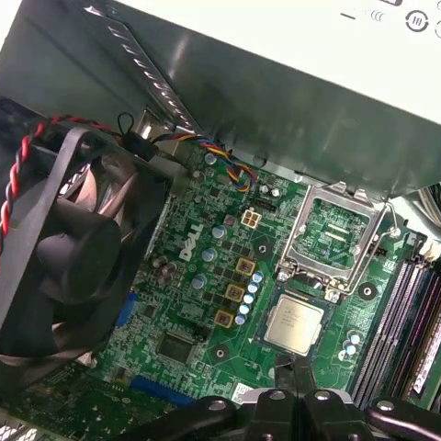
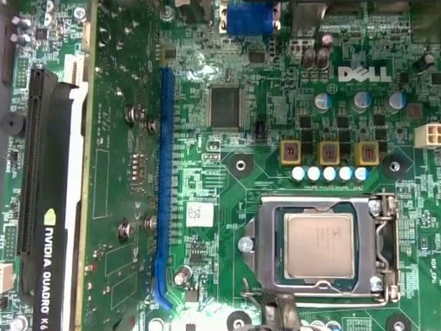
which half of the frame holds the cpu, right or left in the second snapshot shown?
Right.
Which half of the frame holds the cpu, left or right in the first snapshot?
Right.
